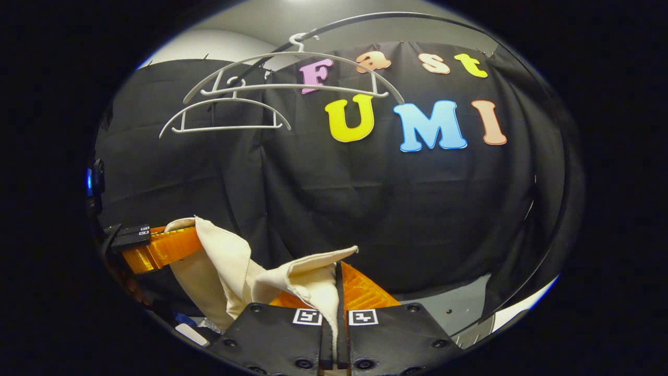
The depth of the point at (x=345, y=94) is 31.9 in.
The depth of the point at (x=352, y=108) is 31.3 in.
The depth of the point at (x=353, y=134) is 32.0 in.
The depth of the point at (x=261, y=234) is 39.6 in.
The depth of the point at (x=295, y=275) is 3.8 in.
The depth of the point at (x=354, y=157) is 32.8 in.
